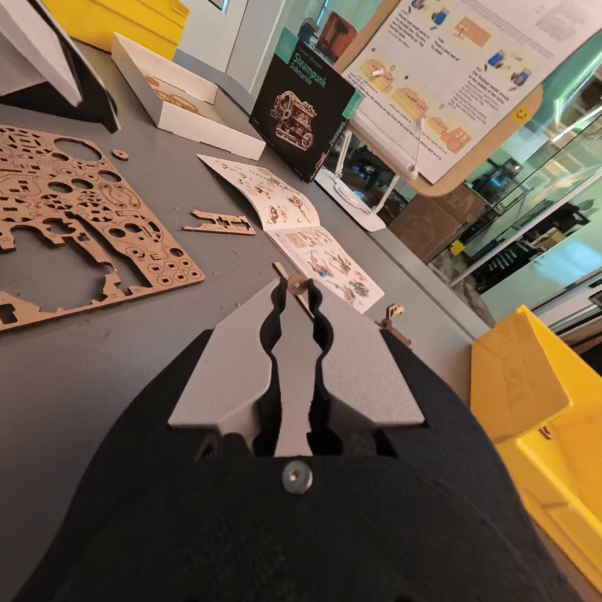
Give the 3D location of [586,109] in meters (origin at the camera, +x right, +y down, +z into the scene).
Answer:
(4.628, -3.098, 4.094)

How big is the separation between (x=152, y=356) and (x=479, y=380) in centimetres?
39.8

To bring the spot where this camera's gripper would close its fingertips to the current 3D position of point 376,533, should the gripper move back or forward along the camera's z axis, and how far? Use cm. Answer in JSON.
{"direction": "back", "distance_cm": 11.0}

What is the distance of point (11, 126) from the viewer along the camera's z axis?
0.20 meters

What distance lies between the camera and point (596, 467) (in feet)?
1.14

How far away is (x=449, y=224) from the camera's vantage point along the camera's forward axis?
245.6 cm

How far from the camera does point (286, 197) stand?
374mm

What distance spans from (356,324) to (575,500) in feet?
0.96

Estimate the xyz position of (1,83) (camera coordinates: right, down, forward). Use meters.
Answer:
(-0.175, -0.127, 0.147)

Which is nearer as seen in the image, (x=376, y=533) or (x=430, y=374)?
(x=376, y=533)

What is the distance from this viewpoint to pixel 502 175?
490.2 cm

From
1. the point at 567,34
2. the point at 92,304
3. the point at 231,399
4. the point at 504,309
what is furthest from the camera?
the point at 504,309

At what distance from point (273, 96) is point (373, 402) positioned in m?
0.61

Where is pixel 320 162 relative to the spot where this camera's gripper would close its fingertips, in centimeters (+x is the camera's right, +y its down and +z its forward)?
(3.9, -25.6, 33.8)

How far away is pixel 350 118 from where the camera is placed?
45.1 centimetres

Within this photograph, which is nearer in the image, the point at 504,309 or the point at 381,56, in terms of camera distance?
the point at 381,56

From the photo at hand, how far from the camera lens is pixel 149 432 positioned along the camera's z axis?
6.2cm

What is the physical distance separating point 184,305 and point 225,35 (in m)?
3.83

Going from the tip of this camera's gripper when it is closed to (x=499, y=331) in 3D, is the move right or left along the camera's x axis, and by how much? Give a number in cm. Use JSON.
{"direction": "right", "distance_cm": 32.8}

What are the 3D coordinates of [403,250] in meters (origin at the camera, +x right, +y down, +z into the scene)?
(0.256, -0.126, 0.631)

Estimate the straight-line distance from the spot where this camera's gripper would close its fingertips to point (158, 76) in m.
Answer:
0.51

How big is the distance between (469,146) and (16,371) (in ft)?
2.02

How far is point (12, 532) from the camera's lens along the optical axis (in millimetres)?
88

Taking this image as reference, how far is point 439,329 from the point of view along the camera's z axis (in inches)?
17.09

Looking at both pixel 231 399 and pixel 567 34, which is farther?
pixel 567 34

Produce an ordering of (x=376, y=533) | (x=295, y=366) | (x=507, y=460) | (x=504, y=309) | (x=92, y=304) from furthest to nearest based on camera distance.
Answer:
(x=504, y=309) > (x=507, y=460) > (x=295, y=366) > (x=92, y=304) > (x=376, y=533)

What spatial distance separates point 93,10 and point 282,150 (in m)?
0.31
